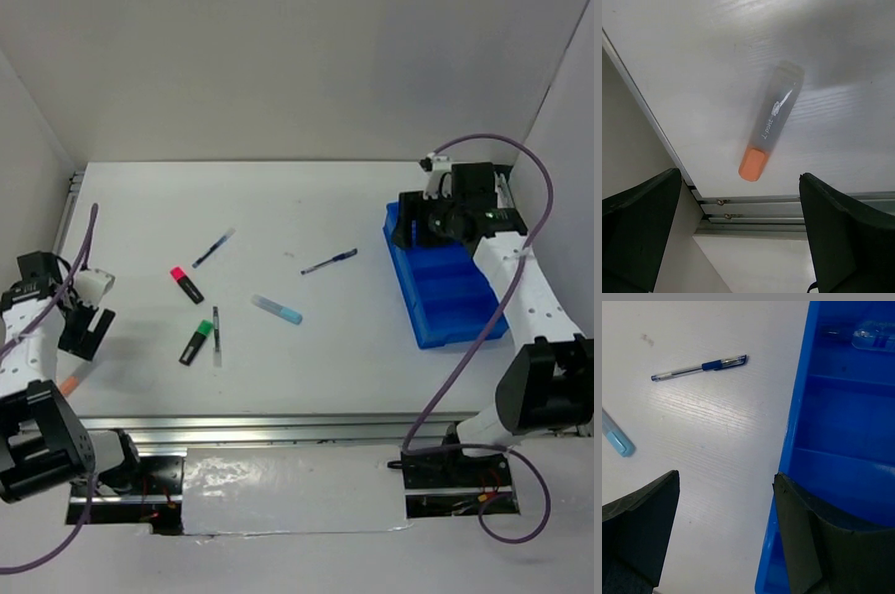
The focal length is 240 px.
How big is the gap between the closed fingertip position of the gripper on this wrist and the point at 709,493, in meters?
0.221

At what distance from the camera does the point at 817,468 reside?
32.4 centimetres

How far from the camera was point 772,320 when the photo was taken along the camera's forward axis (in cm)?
32.5

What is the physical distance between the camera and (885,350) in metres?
0.286

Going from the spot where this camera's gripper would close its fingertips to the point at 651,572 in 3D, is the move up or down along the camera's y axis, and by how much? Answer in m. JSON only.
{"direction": "down", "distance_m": 0.035}

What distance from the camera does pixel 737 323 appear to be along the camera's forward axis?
334 millimetres

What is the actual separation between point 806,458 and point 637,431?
262 millimetres

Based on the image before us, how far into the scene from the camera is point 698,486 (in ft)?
1.184

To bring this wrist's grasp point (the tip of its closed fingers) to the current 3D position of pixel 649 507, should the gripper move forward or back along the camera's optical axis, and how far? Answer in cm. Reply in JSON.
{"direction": "back", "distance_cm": 5.2}

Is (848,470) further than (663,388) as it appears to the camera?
No

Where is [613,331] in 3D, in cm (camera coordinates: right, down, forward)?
(-21.8, -18.6, 36.8)

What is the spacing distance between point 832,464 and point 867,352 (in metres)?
0.146

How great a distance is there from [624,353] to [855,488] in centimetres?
39.7

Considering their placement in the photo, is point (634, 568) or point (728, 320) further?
point (728, 320)

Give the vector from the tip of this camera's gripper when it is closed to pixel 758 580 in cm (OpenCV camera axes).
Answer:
(2.5, 12.9, 11.7)

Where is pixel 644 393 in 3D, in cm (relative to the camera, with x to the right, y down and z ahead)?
(-16.4, -8.5, 36.6)

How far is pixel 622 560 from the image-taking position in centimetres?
7.5

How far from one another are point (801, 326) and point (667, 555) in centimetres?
39.6

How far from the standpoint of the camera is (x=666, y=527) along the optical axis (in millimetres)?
122

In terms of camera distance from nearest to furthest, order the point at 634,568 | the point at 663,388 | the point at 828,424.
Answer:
the point at 634,568 < the point at 828,424 < the point at 663,388

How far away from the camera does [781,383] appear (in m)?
0.329

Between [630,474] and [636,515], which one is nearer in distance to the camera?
[636,515]

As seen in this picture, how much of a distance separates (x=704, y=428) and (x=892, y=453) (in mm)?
250

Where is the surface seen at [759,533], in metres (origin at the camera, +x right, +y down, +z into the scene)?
(0.015, 0.125, 0.349)

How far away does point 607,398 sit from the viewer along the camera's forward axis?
1.242 ft

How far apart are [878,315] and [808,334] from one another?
0.297ft

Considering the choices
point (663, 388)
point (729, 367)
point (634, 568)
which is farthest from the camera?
point (663, 388)
